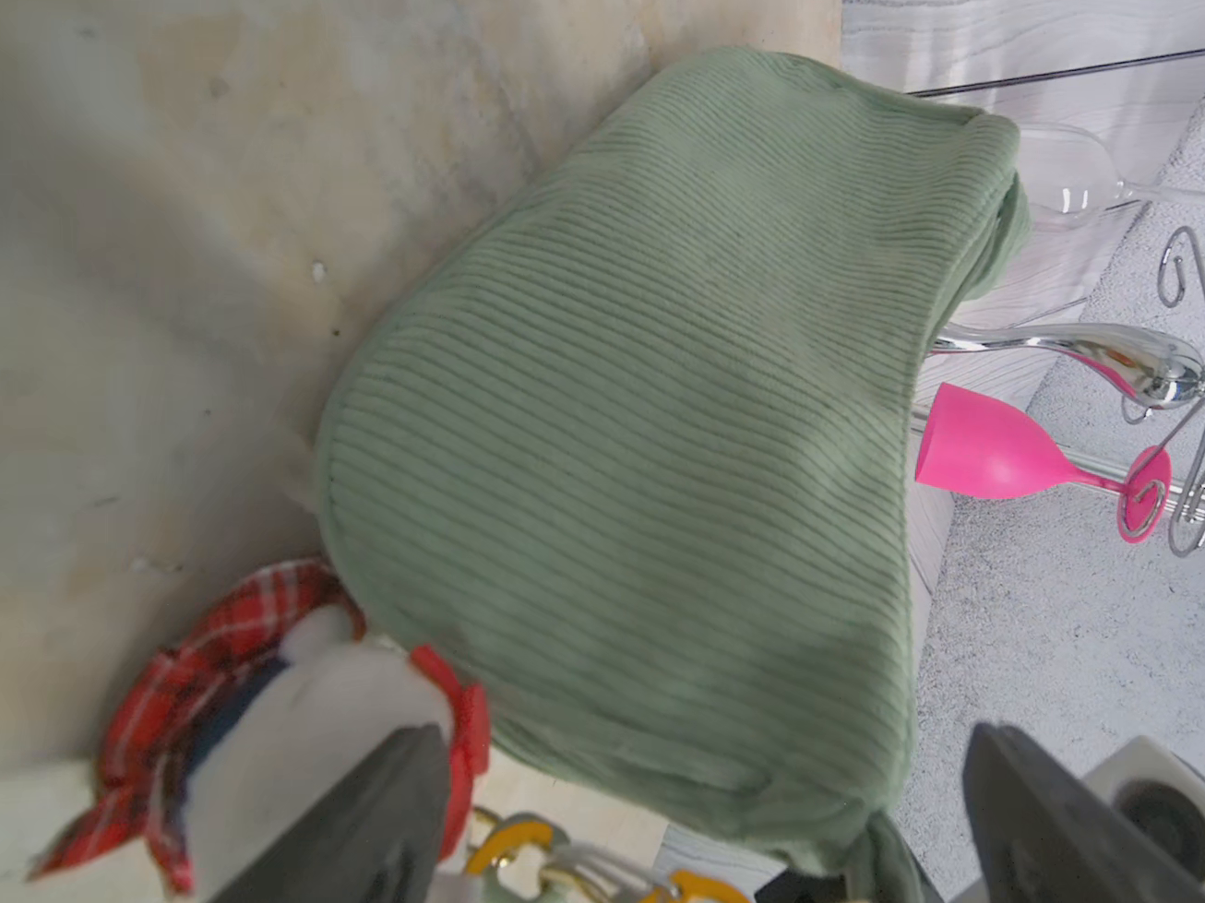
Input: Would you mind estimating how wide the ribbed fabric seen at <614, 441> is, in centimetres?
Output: 12.7 cm
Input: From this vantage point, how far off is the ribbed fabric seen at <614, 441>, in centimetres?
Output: 13.5 cm
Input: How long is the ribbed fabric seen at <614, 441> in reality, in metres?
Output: 0.211 m
